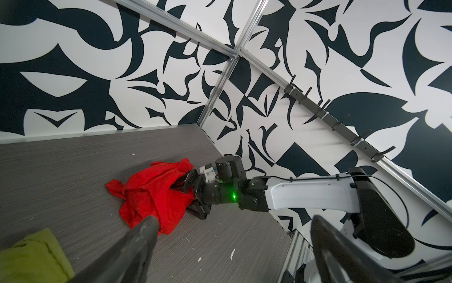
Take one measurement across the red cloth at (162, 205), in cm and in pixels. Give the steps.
True size ≈ 17.3 cm
Edge pixels: (146, 169), (173, 230)
Apparent size = √((173 − 146)² + (230 − 169)²) = 67 px
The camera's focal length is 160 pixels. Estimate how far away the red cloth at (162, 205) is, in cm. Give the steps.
Depth = focal length × true size / apparent size = 160 × 17.3 / 67 = 41.3 cm
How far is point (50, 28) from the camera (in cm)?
35.2
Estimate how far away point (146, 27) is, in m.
0.477
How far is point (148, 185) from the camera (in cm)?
40.5
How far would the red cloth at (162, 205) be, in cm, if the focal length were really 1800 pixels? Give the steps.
Depth = focal length × true size / apparent size = 1800 × 17.3 / 67 = 464.8 cm
